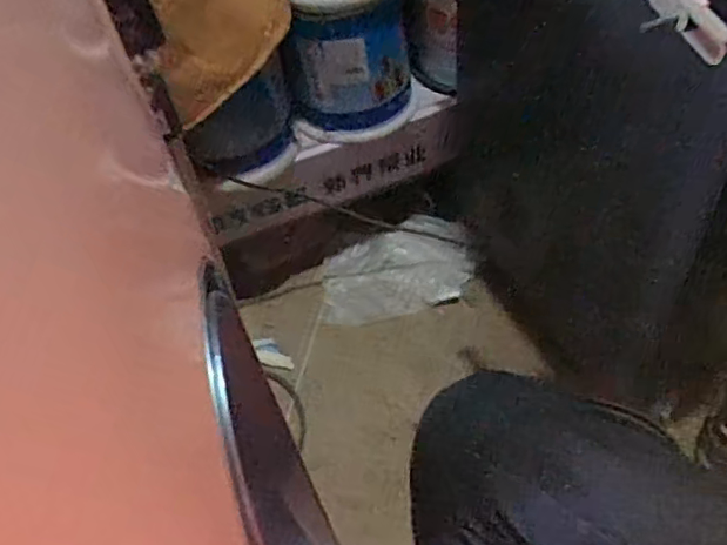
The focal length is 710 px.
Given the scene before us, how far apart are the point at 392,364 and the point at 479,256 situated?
0.267 metres

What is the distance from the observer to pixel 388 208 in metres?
1.291

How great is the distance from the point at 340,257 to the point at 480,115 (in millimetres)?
379

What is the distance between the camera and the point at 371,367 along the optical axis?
122.7cm

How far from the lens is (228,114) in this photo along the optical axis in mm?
1093

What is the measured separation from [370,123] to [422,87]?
0.115 metres

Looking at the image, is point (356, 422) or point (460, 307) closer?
point (356, 422)

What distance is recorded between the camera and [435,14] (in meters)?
1.117

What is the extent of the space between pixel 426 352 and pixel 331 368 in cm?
17.2

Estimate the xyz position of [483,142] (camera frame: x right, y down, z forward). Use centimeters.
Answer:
(21.1, -22.8, 124.5)

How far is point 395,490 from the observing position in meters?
1.103

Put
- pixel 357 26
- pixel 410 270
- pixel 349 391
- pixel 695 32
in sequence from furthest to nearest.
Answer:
pixel 410 270 → pixel 349 391 → pixel 357 26 → pixel 695 32

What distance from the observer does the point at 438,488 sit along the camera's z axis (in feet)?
1.914

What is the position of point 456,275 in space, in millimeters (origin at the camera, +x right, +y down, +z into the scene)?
(173, 5, 1318)

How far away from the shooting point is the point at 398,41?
43.90 inches

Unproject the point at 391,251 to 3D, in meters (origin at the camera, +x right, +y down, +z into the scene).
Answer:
(0.054, -0.039, 1.353)

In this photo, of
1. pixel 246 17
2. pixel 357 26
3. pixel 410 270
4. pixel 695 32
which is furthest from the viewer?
pixel 410 270

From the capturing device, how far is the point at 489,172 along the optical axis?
4.205 ft

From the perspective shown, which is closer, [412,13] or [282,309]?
[412,13]

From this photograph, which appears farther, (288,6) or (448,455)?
(288,6)

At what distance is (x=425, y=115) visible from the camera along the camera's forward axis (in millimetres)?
1186

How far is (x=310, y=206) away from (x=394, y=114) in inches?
7.98

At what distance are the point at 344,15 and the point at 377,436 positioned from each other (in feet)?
2.128
